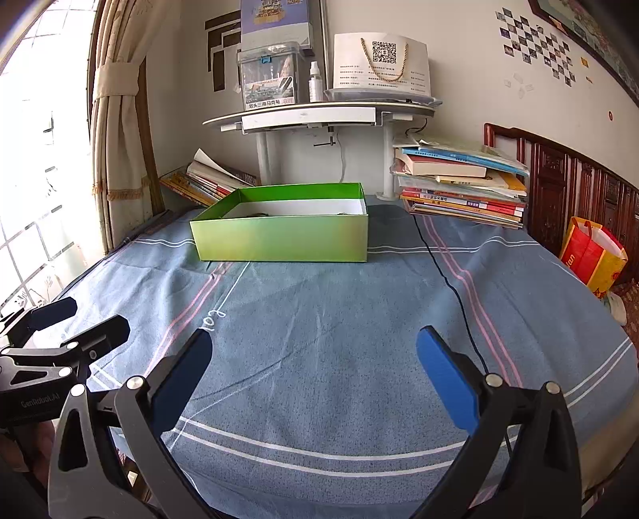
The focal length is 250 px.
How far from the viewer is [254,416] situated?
6.32 inches

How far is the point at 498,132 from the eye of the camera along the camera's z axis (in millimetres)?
524

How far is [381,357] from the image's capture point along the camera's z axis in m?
0.21

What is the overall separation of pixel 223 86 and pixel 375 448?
87.9cm

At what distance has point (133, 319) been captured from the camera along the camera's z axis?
0.26 m

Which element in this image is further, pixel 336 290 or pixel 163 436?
pixel 336 290

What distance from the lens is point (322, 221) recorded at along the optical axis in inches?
12.90

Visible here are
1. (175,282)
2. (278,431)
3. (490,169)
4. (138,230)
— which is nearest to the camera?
(278,431)

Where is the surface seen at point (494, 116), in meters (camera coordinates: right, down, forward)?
(0.554, -0.444, 0.513)

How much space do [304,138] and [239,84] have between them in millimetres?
283

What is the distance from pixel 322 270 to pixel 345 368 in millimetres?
164

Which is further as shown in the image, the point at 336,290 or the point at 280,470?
the point at 336,290

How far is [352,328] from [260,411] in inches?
4.89

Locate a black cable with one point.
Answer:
(446,280)

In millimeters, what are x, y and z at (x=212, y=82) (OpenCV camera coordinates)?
(-328, -563, 581)

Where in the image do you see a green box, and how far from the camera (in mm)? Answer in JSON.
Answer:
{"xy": [284, 240], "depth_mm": 348}

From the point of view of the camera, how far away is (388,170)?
603mm

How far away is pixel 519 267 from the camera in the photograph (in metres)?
0.30

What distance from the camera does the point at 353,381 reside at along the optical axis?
18.8 cm

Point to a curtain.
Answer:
[116,132]
